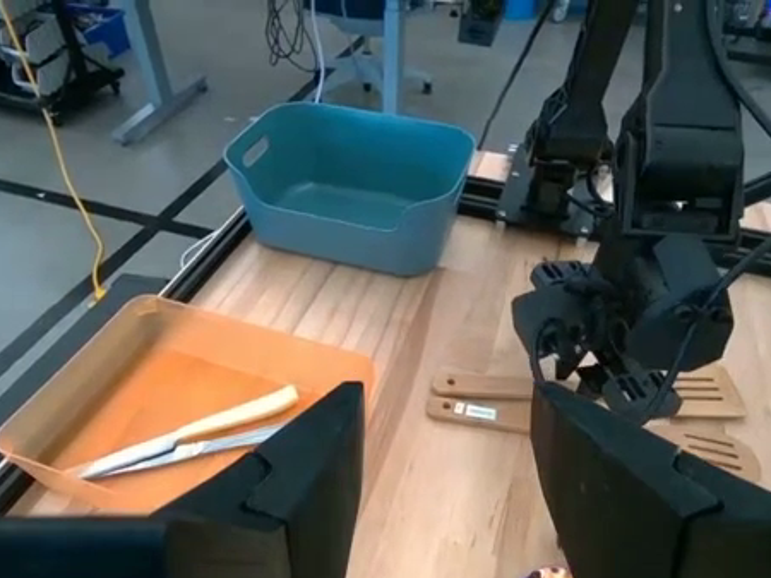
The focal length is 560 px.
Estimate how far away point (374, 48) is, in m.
3.095
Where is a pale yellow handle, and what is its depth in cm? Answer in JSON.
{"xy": [261, 409], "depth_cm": 50.8}
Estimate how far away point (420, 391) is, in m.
0.548
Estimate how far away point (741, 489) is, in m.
0.064
